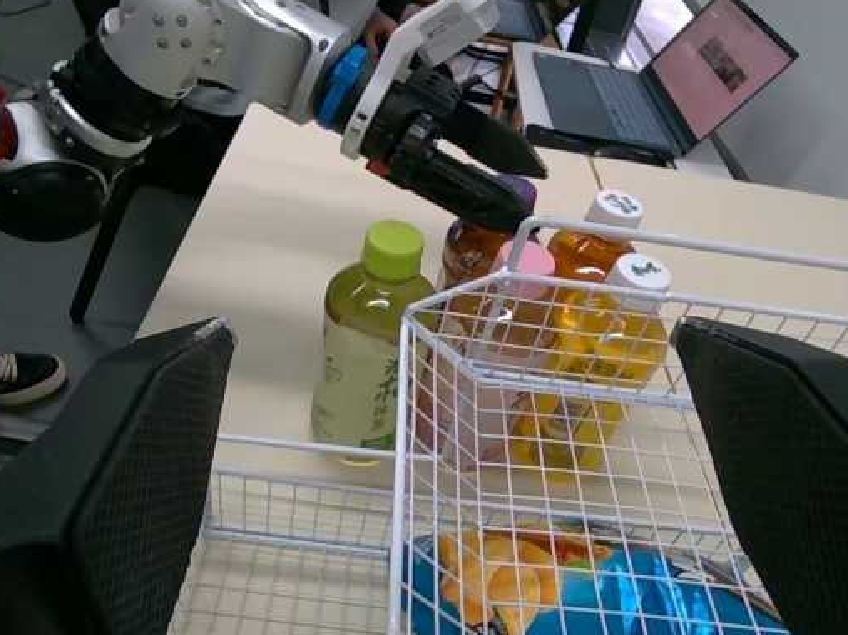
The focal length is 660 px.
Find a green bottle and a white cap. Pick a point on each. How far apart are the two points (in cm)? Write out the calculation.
Green bottle: at (367, 298), depth ≈ 32.1 cm
White cap: at (616, 208), depth ≈ 36.6 cm
Difference in the image plane ≈ 14.5 cm
Depth difference = 36.6 - 32.1 = 4.5 cm
Distance = sqrt(difference in the image plane^2 + depth difference^2) = sqrt(14.5^2 + 4.5^2) = 15.2 cm
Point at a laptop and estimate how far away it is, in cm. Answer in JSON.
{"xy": [658, 111], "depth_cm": 113.1}
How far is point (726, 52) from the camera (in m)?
1.067
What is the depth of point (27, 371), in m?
1.107
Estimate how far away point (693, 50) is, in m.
1.141
